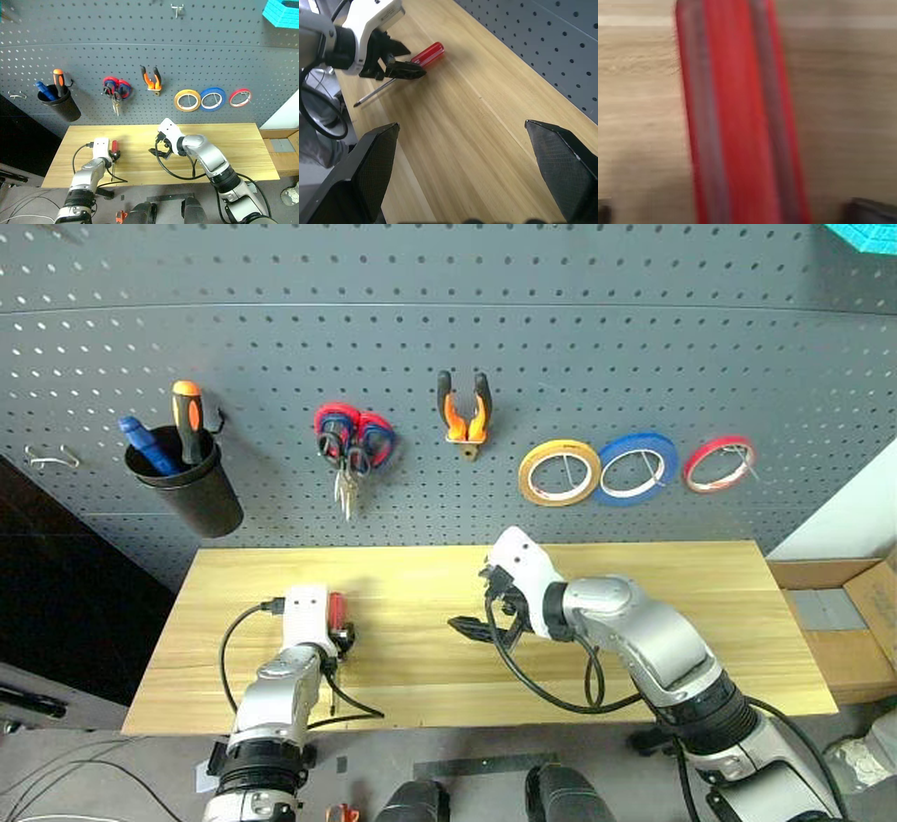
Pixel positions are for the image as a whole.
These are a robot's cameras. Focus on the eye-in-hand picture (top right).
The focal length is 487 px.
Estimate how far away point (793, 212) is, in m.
0.094
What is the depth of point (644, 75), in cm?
12.5
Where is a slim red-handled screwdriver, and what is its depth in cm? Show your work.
Location: (745, 160)
Opposite edges: (695, 212), (807, 195)
Apparent span = √((807 - 695)² + (212 - 195)²) = 113 px
True span ≈ 2.3 cm
Depth = focal length · true span / apparent span = 487 · 2.3 / 113 = 9.9 cm
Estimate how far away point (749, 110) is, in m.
0.096
